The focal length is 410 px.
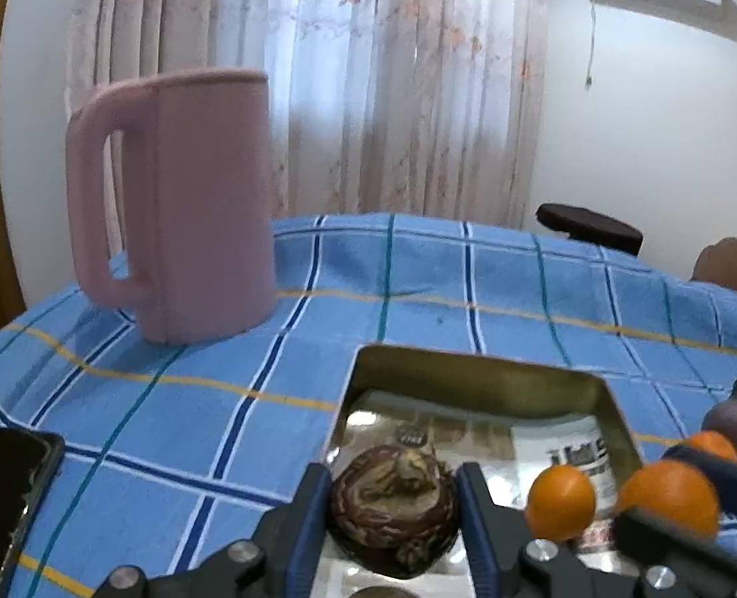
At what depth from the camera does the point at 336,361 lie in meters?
0.288

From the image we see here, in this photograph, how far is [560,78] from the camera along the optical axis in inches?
82.21

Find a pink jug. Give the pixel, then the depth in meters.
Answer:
(186, 204), 0.270 meters

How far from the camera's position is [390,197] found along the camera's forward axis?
140.5cm

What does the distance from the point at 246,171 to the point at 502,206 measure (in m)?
2.101

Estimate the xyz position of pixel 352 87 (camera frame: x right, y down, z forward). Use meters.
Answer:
(-0.059, -0.680, 1.166)

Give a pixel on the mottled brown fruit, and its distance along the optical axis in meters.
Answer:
[395, 516], 0.091 meters

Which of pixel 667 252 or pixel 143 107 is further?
pixel 667 252

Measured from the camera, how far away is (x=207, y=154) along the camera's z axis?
26.4cm

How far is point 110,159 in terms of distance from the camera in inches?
26.47

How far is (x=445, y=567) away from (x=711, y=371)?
1.174ft

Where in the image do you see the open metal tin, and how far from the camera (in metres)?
(484, 377), 0.226 metres

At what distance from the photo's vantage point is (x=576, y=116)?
212.6 cm

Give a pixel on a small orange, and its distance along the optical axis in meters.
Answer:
(561,502), 0.124 meters

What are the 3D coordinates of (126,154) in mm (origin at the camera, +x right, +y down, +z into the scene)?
(-176, -113, 246)

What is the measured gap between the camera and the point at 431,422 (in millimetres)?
230

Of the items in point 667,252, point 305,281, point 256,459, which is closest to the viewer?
point 256,459

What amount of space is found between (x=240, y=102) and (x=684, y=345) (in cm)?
47.6

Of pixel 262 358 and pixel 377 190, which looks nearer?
pixel 262 358

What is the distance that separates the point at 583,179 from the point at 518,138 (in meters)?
0.509

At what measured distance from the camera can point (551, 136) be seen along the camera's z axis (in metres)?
2.261
